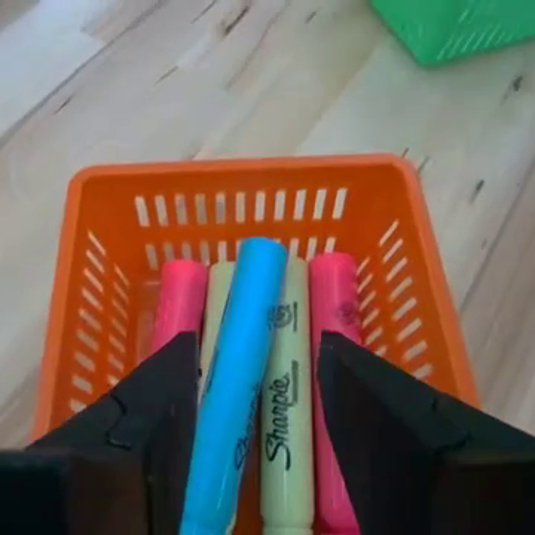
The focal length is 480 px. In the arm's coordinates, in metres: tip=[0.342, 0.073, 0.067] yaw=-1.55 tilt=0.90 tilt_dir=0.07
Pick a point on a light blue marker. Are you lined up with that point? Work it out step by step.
Light blue marker: at (234, 387)
Going straight down, the gripper lands at: (260, 410)
Offset right in the image ≈ -0.008 m
Offset up in the image ≈ 0.006 m
Image right, in the arm's axes = (cos(yaw), sin(yaw)) = (cos(-1.55), sin(-1.55)) = (0.021, -1.000)
Image up, in the arm's axes = (-sin(yaw), cos(yaw)) = (1.000, 0.021)
Move = offset right × image right + offset up × image up = -0.008 × (0.021, -1.000) + 0.006 × (1.000, 0.021) = (0.006, 0.008) m
Goal = tip + move = (0.342, 0.073) + (0.006, 0.008) = (0.348, 0.081) m
Length of the move = √(0.006² + 0.008²) = 0.010 m
Lined up (within 0.02 m)? 0.010 < 0.02, so yes
